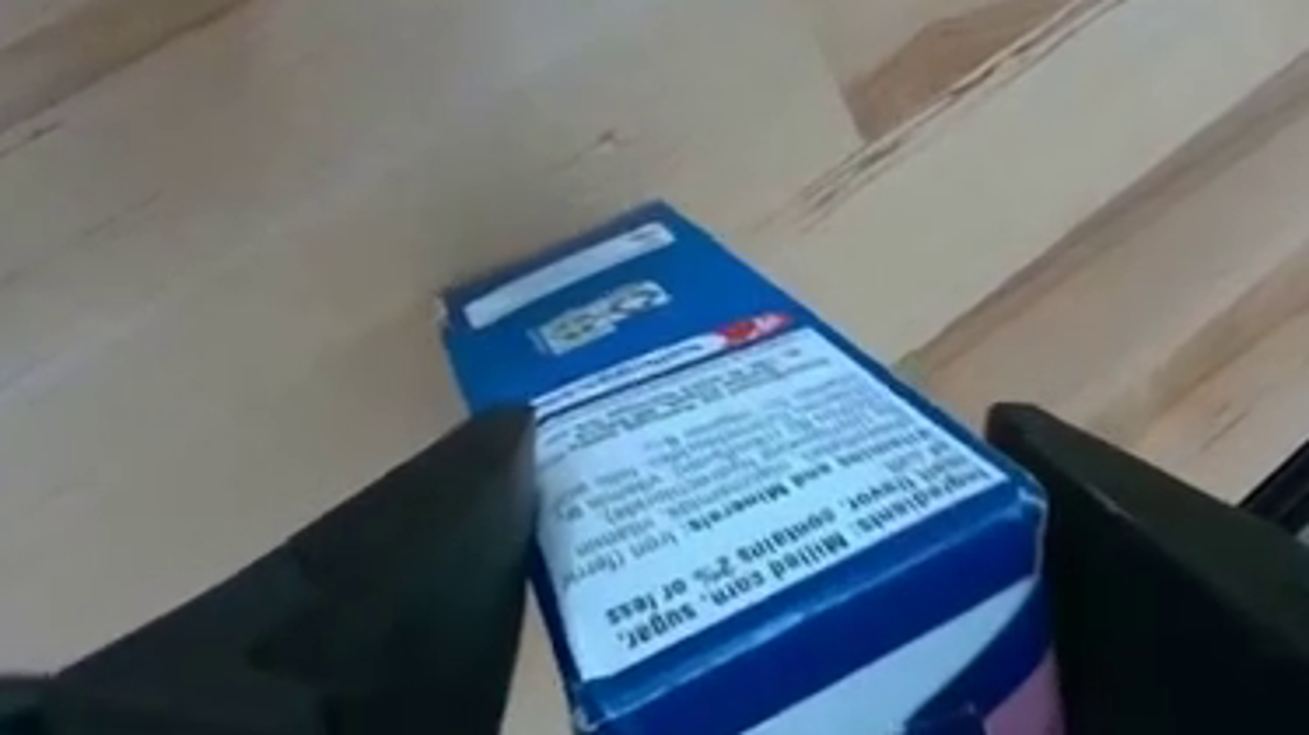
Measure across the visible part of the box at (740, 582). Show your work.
Physical span ≈ 4.0 cm
Endpoints: (555, 643), (1034, 486)
Apparent span = √((1034 − 555)² + (643 − 486)²) = 504 px
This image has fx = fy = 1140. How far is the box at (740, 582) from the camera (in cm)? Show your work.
Depth = focal length × physical span / apparent span = 1140 × 4.0 / 504 = 9.0 cm
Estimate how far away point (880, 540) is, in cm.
9.0
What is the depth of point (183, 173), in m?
0.178
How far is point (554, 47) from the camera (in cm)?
19.7
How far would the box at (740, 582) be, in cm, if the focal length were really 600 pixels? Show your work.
Depth = focal length × physical span / apparent span = 600 × 4.0 / 504 = 4.8 cm
